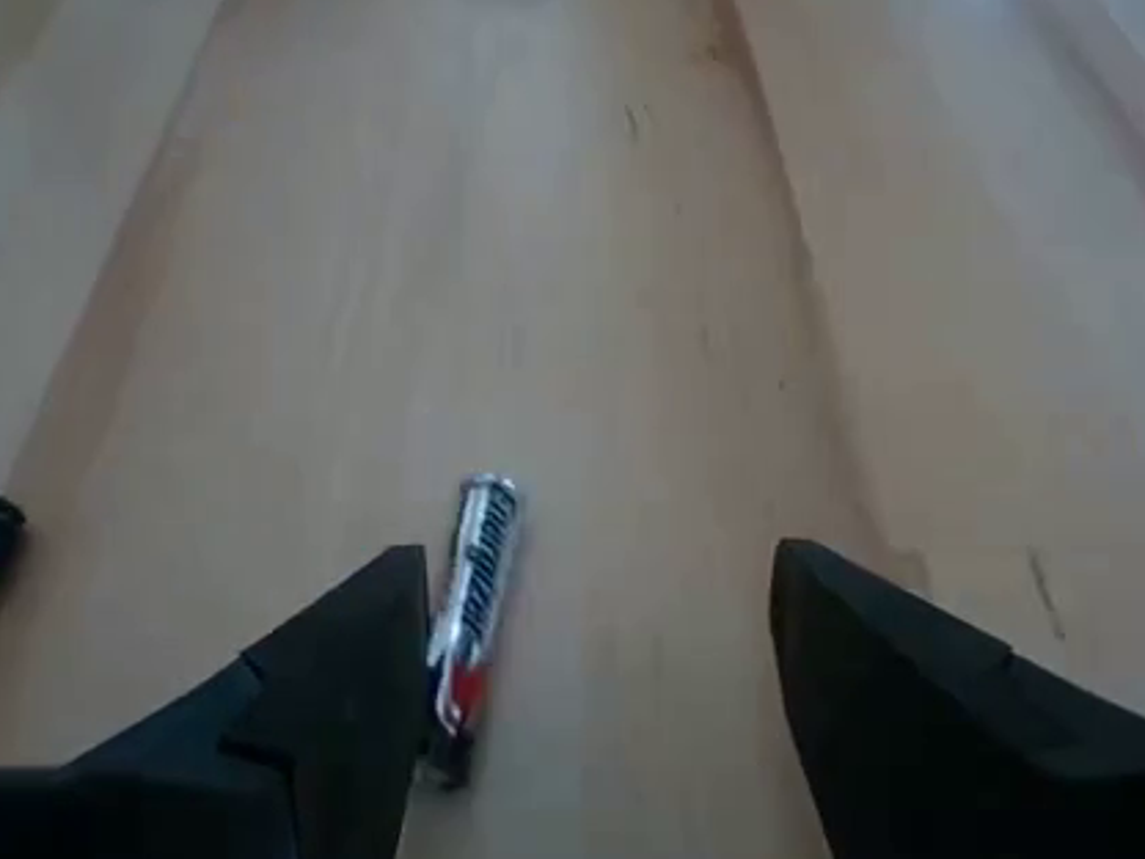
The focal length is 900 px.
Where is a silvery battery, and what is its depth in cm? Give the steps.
Location: (466, 629)
Opposite edges: (433, 784), (498, 477)
Apparent size = √((498 − 433)² + (784 − 477)²) = 314 px
Real size ≈ 4.4 cm
Distance = focal length × real size / apparent size = 900 × 4.4 / 314 = 12.6 cm
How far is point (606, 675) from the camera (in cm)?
12.1
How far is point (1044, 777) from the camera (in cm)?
5.7
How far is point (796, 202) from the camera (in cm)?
18.1
